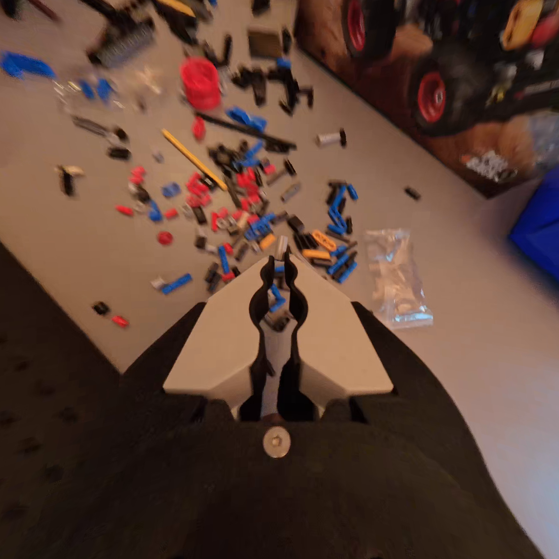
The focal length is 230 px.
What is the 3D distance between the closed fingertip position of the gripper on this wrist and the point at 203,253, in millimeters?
77

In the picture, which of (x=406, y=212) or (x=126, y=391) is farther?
(x=406, y=212)

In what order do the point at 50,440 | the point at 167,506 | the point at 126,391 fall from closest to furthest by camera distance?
1. the point at 167,506
2. the point at 126,391
3. the point at 50,440

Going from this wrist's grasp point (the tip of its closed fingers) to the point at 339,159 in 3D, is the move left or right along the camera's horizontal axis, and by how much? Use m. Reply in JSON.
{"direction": "right", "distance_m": 0.058}

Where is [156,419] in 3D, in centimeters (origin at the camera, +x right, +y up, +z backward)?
(-3.0, -3.4, -5.7)

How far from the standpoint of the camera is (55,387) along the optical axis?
14.3 cm

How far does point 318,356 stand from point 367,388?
0.052 ft

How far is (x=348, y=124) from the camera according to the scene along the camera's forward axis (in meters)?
0.239

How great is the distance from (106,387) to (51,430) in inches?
1.24

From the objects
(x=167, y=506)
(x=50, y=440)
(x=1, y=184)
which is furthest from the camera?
(x=1, y=184)

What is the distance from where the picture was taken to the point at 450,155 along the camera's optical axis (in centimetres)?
23.8

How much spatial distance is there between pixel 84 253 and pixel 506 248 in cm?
38.3

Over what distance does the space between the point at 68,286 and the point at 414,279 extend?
0.280 metres

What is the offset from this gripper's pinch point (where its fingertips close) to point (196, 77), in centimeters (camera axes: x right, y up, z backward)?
(-7.4, 16.3, -5.4)

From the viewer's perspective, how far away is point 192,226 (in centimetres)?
19.8

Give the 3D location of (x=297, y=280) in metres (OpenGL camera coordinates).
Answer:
(0.008, -0.001, -0.108)

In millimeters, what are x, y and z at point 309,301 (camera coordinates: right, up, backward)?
(12, -9, -95)

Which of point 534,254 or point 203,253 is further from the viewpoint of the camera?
point 534,254

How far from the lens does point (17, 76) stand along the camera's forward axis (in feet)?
0.641

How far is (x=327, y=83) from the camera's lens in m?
0.244

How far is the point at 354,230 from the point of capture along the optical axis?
21.8cm

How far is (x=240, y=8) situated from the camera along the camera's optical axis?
0.801 ft

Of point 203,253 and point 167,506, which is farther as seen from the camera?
point 203,253

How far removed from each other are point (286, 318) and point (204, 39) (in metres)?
0.283

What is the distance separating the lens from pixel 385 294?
0.678 feet

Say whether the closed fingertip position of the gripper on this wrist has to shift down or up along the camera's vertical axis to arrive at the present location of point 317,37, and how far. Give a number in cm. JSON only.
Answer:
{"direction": "up", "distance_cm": 22.0}

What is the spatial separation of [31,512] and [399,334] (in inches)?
10.44
